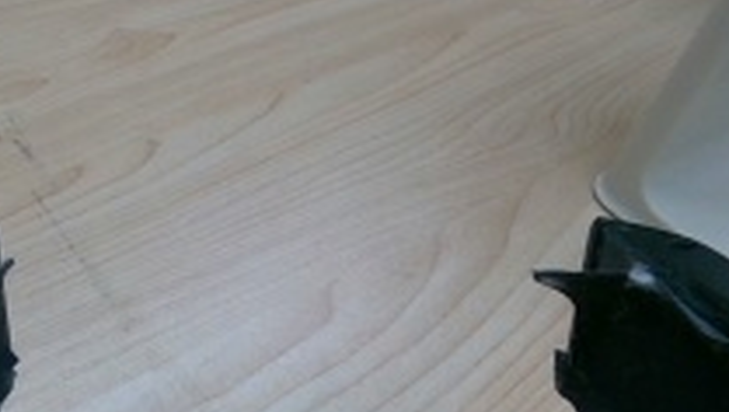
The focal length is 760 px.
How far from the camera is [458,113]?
0.35 meters

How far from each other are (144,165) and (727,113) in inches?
8.74

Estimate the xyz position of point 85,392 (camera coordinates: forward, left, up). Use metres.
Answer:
(0.216, 0.084, -0.056)

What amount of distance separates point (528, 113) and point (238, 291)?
0.17 metres

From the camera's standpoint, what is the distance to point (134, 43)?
0.35 m

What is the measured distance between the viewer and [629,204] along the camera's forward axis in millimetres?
318

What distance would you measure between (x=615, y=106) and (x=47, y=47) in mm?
264

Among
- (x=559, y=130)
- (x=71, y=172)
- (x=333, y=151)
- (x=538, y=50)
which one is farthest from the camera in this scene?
(x=538, y=50)

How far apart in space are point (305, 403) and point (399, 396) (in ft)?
0.10

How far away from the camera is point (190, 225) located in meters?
0.27

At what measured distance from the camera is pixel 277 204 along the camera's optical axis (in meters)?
0.29

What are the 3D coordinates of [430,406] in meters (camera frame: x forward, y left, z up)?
(0.240, -0.020, -0.063)

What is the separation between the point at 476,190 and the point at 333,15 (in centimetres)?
13.0

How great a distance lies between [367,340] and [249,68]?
15.4 centimetres

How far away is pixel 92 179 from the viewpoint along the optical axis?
28.1 cm

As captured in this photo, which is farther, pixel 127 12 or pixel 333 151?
pixel 127 12

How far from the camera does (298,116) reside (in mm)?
331

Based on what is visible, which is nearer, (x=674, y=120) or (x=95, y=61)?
(x=674, y=120)

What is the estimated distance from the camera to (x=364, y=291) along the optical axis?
269 mm

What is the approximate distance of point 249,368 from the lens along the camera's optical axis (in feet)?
0.77

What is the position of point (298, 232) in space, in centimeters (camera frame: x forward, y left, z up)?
(28.3, 2.5, -1.0)

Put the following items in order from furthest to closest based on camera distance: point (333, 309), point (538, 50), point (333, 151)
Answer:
point (538, 50), point (333, 151), point (333, 309)

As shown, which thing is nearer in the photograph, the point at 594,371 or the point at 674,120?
the point at 594,371
